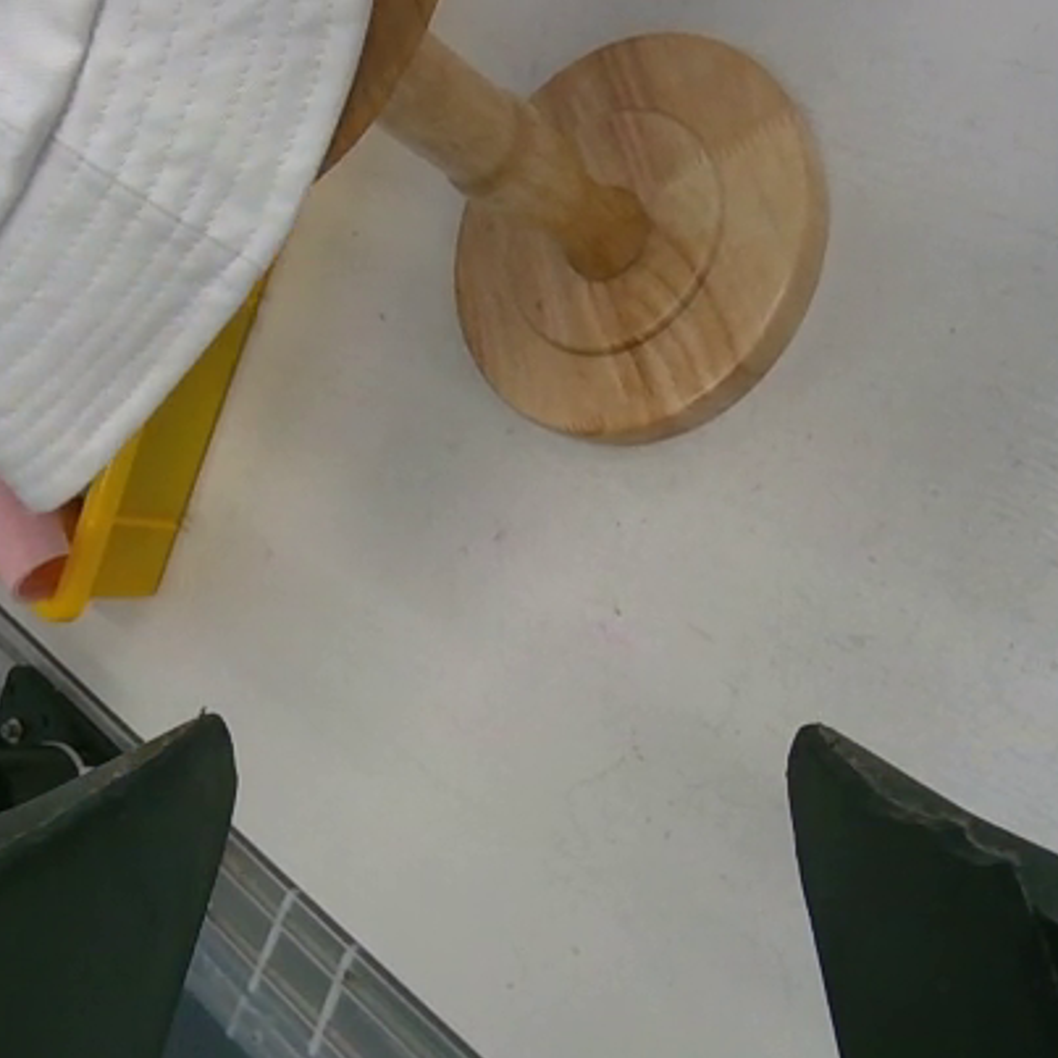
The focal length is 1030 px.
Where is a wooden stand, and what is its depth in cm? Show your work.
Pixel: (641, 242)
Opposite edges: (540, 424), (612, 45)
Size in the image = √((612 − 540)² + (424 − 45)²) = 386 px
True size ≈ 14.9 cm
Depth = focal length × true size / size in the image = 1030 × 14.9 / 386 = 39.8 cm
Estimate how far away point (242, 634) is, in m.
0.530
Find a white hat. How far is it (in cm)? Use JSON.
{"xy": [30, 190], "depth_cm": 21.1}
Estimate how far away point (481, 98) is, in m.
0.285
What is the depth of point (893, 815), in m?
0.107
